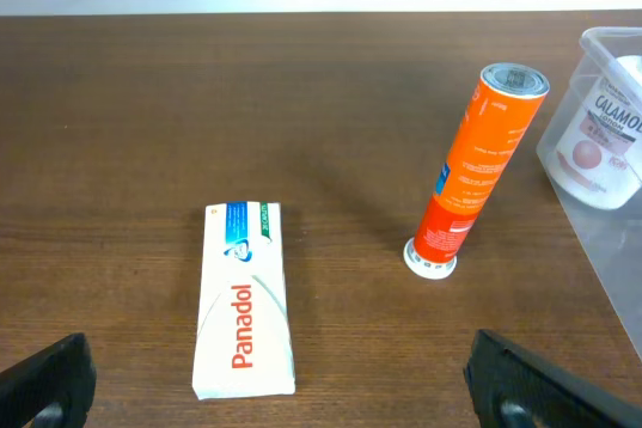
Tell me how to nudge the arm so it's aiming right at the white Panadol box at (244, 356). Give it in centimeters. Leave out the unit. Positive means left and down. [2.0, 8.0]
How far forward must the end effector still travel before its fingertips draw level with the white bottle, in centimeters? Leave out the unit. 18.7
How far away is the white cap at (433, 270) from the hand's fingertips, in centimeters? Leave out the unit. 19.1
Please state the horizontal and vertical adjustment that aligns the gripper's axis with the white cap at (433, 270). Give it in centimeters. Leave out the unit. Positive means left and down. [-9.9, 7.4]
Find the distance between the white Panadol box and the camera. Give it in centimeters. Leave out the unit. 19.9
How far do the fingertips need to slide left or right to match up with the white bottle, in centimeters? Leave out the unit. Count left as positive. -22.4
